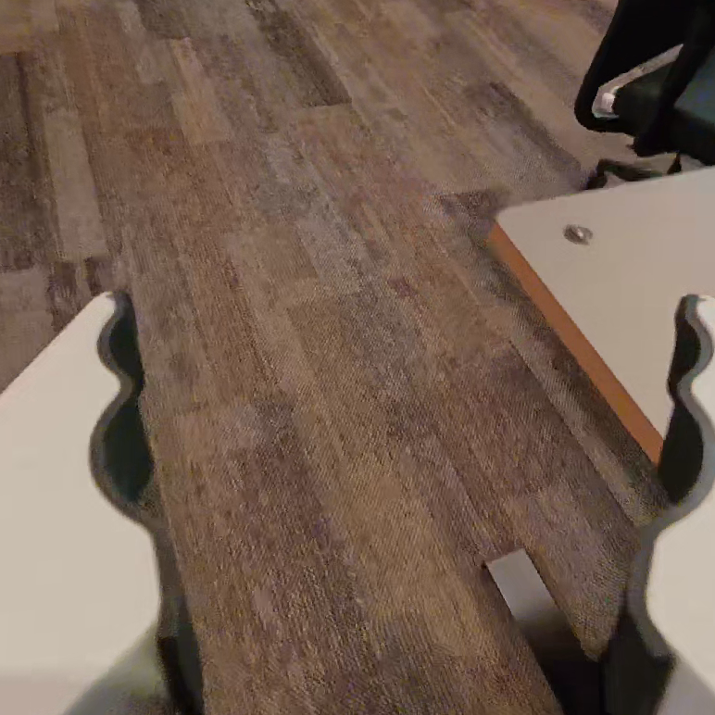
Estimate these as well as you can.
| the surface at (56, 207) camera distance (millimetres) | 1835 |
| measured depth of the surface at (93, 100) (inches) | 85.1 |
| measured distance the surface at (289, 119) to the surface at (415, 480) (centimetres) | 124.7 |
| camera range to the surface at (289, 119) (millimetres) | 2153 |
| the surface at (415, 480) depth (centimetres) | 133.9 |
